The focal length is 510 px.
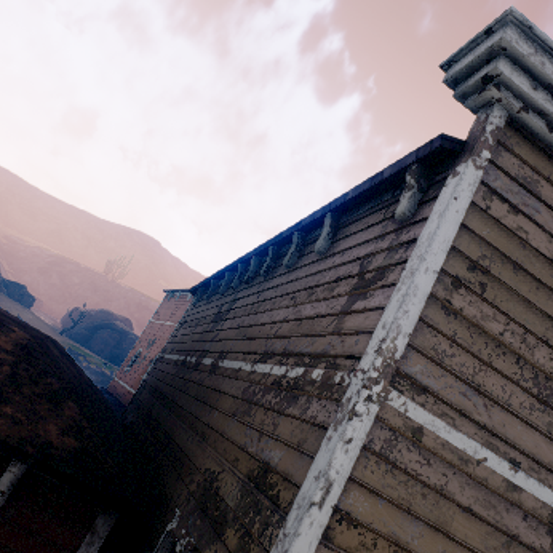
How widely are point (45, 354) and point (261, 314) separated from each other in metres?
3.32

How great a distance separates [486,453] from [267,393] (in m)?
2.10

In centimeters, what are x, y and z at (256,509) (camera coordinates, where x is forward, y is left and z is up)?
(389, 15, -173)

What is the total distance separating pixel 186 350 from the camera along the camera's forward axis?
11.0 metres

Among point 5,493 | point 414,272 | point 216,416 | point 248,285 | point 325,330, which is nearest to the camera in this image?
point 414,272

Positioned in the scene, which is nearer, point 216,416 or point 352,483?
point 352,483

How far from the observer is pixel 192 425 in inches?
276

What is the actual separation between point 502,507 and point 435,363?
1.13 metres

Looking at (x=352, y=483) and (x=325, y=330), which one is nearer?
(x=352, y=483)

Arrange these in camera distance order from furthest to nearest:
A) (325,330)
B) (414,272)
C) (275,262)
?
(275,262) → (325,330) → (414,272)

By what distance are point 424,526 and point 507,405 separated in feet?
3.58

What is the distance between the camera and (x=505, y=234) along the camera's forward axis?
163 inches

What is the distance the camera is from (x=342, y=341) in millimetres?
4266

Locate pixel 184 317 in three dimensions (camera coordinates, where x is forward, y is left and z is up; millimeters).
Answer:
(14777, 2648, -1156)

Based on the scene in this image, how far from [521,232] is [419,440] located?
1890 millimetres

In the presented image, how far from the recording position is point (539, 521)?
387 cm

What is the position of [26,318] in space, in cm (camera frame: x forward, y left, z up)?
(5075, 2485, -415)

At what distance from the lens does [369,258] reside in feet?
15.7

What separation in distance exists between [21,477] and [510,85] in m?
5.93

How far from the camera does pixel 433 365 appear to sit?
3.76 metres

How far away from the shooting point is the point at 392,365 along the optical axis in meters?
3.60

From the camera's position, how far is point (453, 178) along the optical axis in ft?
13.5

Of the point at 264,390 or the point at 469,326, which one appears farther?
the point at 264,390
